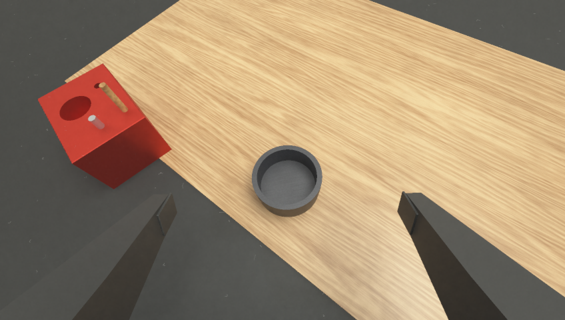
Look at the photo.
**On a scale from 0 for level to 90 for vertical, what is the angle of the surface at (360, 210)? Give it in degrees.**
0 deg

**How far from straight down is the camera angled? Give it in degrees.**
28 deg

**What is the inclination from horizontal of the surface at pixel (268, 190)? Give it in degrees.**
0 deg

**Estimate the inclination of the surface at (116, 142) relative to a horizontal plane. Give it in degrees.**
90 deg

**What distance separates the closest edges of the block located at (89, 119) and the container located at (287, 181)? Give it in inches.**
3 inches

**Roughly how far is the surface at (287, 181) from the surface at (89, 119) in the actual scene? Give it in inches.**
5 inches

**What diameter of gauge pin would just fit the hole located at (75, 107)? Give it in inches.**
1 inch

